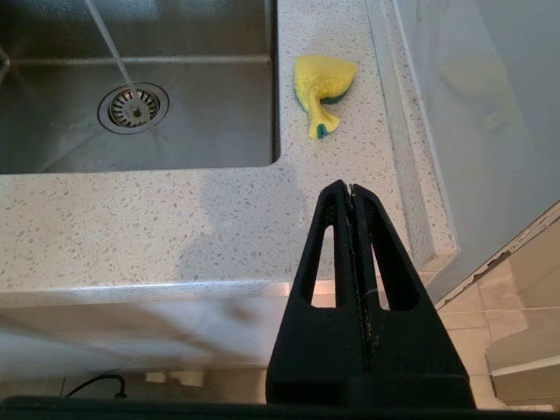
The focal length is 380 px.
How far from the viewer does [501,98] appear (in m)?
0.19

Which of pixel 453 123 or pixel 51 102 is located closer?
pixel 453 123

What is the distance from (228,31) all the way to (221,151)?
22.0cm

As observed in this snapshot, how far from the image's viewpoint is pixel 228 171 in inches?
12.91

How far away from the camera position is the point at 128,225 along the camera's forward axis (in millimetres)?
309

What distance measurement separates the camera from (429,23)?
0.28m

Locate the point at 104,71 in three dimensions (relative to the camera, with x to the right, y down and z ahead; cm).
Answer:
(-31.2, -24.8, 70.1)

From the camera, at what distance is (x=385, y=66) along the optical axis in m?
0.36

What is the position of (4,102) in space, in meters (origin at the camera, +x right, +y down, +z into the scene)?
(-0.459, -0.181, 0.671)

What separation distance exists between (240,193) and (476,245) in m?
0.18

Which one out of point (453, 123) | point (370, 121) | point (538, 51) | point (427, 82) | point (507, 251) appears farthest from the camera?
point (370, 121)

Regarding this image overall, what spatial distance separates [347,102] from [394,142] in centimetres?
6.5

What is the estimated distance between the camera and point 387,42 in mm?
351

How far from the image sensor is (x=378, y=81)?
37.6 centimetres

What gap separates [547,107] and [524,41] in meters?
0.04

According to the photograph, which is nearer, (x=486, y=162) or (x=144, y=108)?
(x=486, y=162)

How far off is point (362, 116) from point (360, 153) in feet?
0.14

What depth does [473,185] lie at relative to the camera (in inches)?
8.95

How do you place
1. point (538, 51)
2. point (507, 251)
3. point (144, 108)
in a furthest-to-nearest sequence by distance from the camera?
point (144, 108) > point (507, 251) > point (538, 51)

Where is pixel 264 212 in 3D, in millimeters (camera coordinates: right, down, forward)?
(-12, 2, 310)

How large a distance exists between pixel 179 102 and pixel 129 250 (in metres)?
0.43

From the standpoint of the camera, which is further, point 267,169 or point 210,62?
point 210,62

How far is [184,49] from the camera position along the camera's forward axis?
2.250ft
